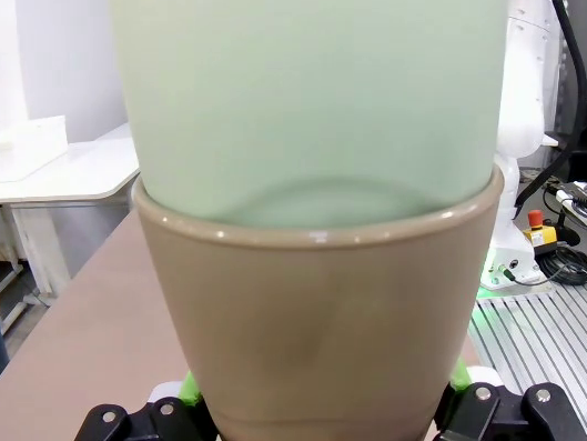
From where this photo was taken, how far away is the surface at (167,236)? I'd say 7 centimetres.
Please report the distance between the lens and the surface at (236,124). Maybe 6 centimetres.
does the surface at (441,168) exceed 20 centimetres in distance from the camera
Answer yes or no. no
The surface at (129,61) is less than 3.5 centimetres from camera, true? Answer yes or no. no
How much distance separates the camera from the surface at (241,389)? Looks like 8 centimetres.
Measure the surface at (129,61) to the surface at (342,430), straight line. Around 9 centimetres, point to point.
